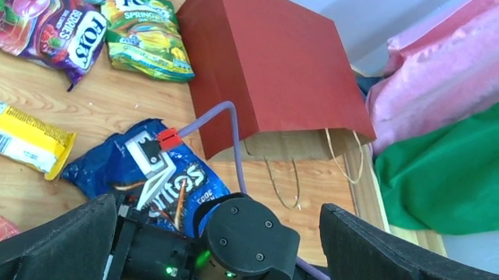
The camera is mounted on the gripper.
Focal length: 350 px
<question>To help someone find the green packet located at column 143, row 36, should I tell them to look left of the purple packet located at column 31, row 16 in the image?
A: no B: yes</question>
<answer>A: no</answer>
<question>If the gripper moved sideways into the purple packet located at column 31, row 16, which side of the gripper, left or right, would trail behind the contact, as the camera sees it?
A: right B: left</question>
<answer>A: right</answer>
